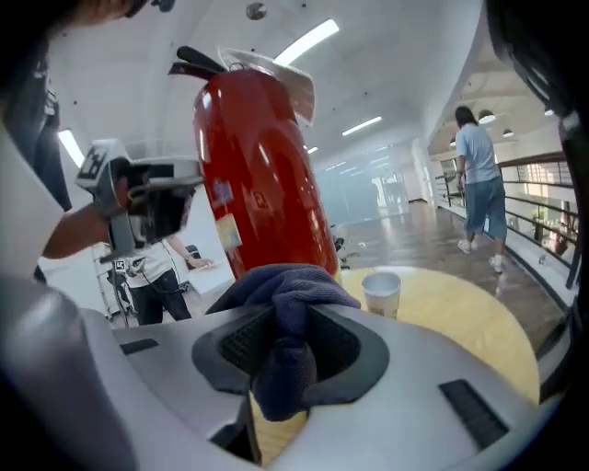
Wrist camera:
Prompt: Who's closer to the camera, pixel x=377, y=189 or pixel x=405, y=229?
Response: Going with pixel x=405, y=229.

Prompt: Let me know whether pixel x=390, y=140 is farther from the camera than 8 m. True or false?
Response: False

Prompt: Find the depth of pixel x=412, y=235.
Response: It's about 2.2 m away.

Prompt: Which is nearest the camera out of pixel x=415, y=277 and pixel x=296, y=253?
Response: The closer one is pixel x=296, y=253.

Prompt: How far away from the viewer does pixel x=344, y=113 sit?
Response: About 3.5 m from the camera.

Prompt: How far is pixel x=415, y=277 located from pixel x=296, y=253?
Response: Estimated: 0.4 m.

